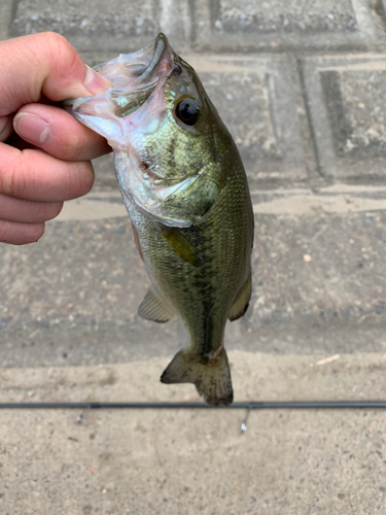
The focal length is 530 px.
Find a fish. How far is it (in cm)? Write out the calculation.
Position in the image: (179, 203)
Edges: (142, 48), (229, 404)
Size in the image = sqrt((229 - 142)^2 + (404 - 48)^2) = 366 px
True size ≈ 16.5 cm
Depth = focal length * true size / size in the image = 530 * 16.5 / 366 = 23.9 cm
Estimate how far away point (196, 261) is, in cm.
25.3
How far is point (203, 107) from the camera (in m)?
0.235
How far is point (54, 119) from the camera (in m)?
0.227
